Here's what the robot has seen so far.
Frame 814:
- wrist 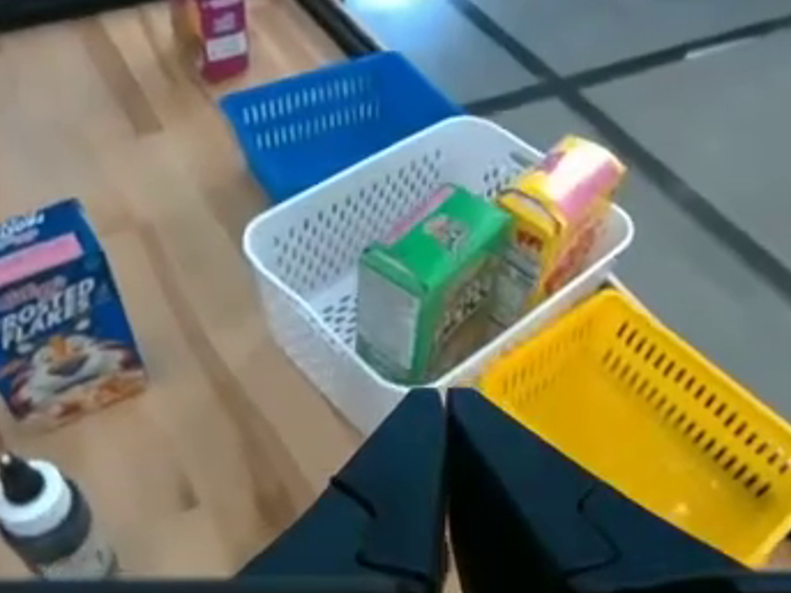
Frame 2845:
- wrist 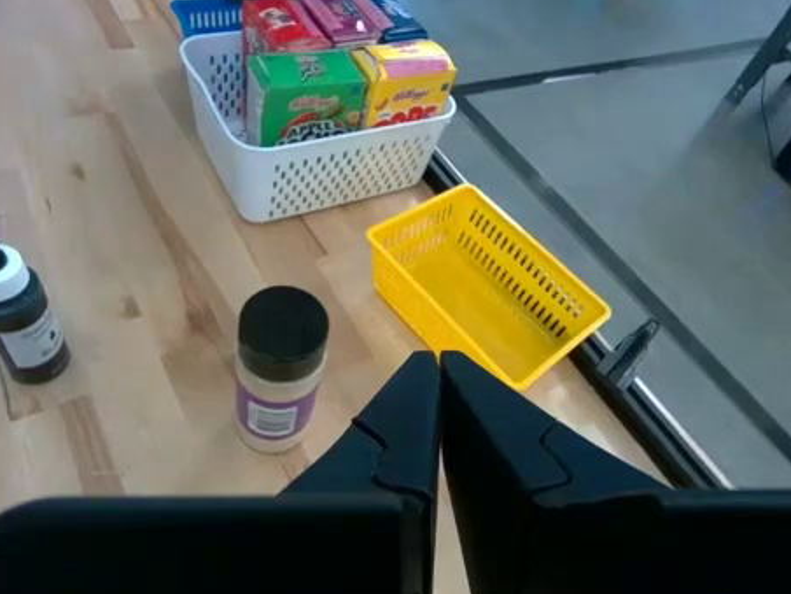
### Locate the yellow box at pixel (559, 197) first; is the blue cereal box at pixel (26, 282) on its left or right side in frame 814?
left

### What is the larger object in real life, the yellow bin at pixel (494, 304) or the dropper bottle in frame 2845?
the yellow bin

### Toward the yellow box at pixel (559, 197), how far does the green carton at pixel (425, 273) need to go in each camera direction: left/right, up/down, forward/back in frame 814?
right 0.069 m, up 0.040 m, forward 0.035 m

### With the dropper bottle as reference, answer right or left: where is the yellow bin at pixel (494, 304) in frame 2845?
right

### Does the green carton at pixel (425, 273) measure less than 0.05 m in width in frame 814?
no

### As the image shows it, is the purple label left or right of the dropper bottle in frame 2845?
right

